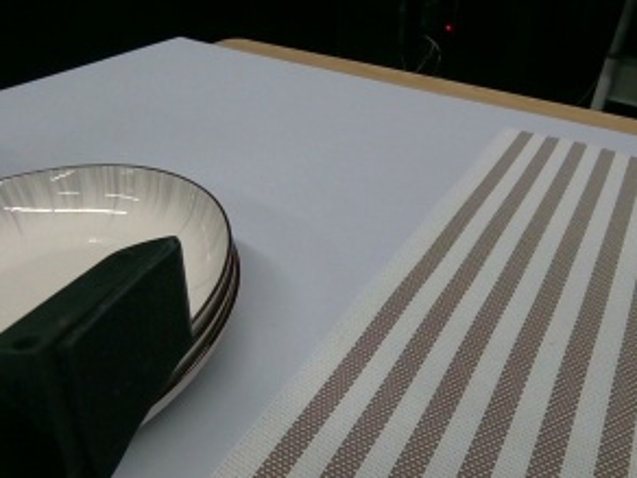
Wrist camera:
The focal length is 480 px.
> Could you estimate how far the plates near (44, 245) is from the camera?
28.8 centimeters
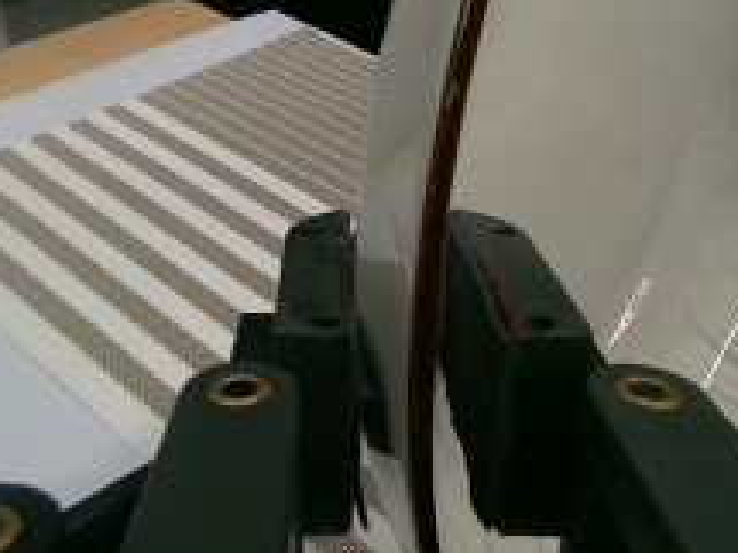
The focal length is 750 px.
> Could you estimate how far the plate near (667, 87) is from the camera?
19.4 centimeters
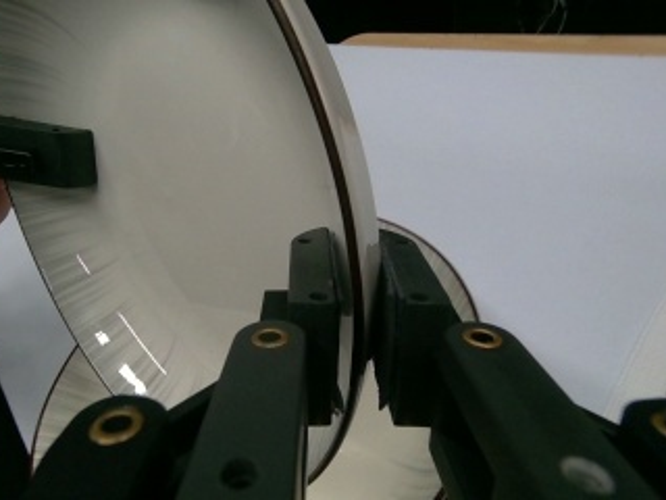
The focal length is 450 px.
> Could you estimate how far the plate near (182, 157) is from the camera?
16.2 centimeters
